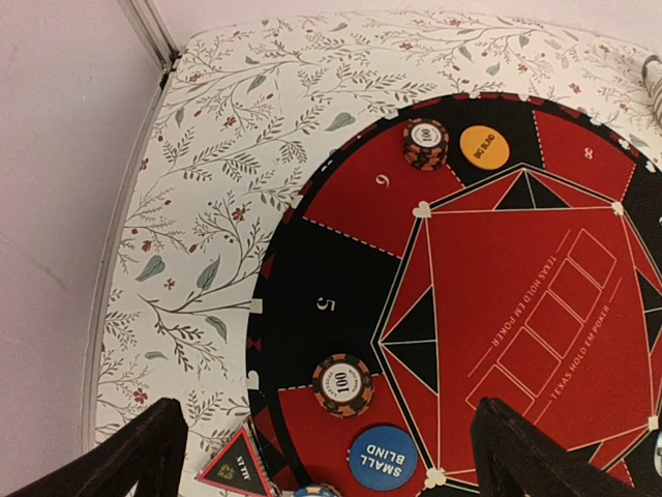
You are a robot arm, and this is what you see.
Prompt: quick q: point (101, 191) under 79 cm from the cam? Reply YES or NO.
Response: YES

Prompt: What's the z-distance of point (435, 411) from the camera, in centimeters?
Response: Approximately 22 cm.

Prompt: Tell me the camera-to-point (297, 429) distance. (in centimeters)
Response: About 23 cm.

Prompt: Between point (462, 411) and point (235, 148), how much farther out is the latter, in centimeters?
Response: The gap is 11 cm.

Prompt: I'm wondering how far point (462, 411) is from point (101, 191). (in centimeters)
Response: 42 cm

